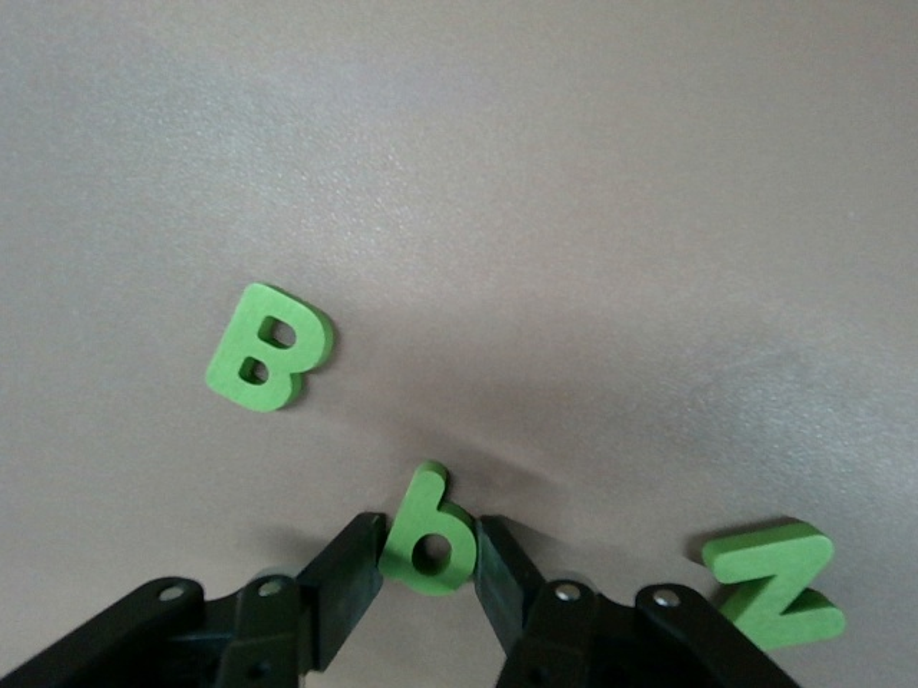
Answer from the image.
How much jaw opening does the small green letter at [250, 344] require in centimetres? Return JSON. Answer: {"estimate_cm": 2.3}
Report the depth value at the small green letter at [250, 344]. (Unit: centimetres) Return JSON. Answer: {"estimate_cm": 14.2}
